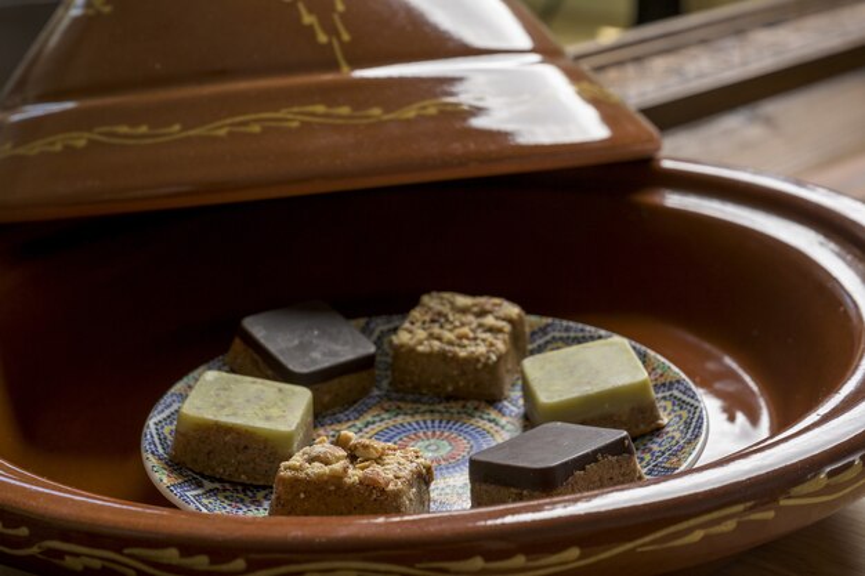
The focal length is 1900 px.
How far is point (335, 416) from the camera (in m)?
0.547
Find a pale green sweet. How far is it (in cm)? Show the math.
Pixel: (589, 386)
Opposite edges: (523, 383), (651, 387)
Span in pixels = √((651 − 523)² + (387 − 383)²) = 128 px
True span ≈ 3.5 cm
Distance = focal length × true span / span in pixels = 1900 × 3.5 / 128 = 52.0 cm
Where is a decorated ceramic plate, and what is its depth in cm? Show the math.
Pixel: (431, 424)
Opposite edges: (145, 453), (697, 399)
Span in pixels = √((697 − 145)² + (453 − 399)²) = 555 px
True span ≈ 15.6 cm
Distance = focal length × true span / span in pixels = 1900 × 15.6 / 555 = 53.4 cm
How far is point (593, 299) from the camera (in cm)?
60.8
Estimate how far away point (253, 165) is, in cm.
53.8
